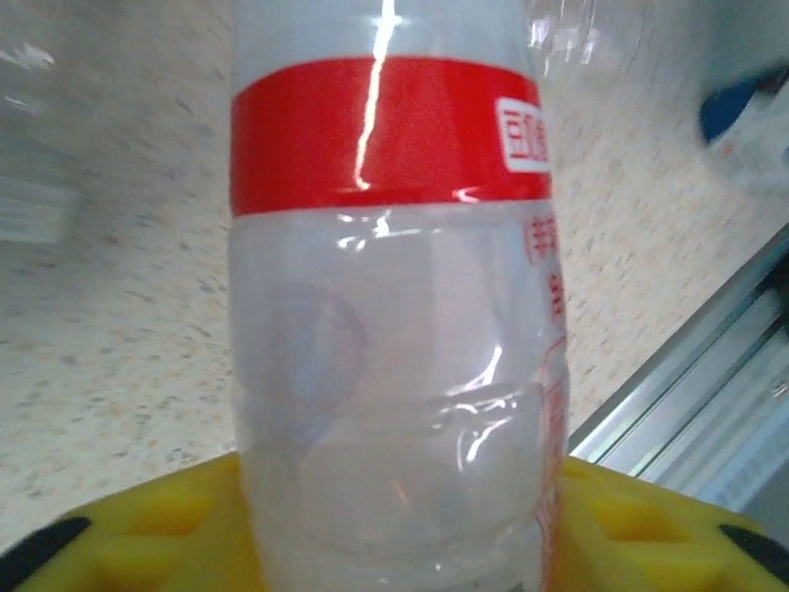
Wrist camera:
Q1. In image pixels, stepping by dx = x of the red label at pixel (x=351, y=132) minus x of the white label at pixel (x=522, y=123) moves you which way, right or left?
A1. left

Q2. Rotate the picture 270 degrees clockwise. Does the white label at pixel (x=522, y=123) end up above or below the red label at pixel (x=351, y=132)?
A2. above

